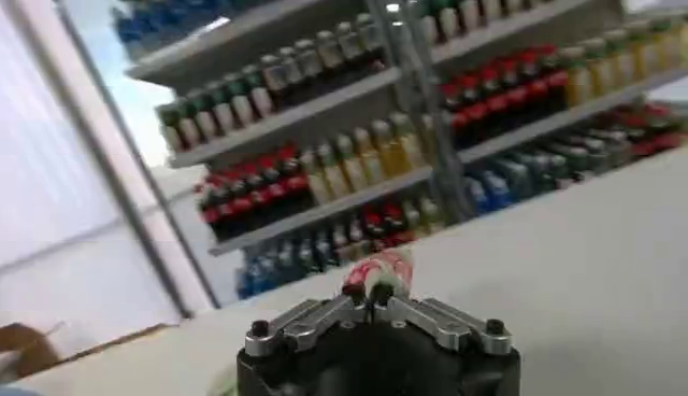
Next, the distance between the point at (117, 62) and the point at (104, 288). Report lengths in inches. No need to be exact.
roughly 51 in

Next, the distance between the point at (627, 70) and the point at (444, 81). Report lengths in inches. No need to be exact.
roughly 24 in

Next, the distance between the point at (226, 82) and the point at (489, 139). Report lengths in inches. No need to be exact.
roughly 38 in

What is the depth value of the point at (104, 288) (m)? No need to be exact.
roughly 2.09 m

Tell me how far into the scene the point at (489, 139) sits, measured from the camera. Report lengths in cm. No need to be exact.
roughly 126 cm

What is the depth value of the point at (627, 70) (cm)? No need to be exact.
roughly 121 cm

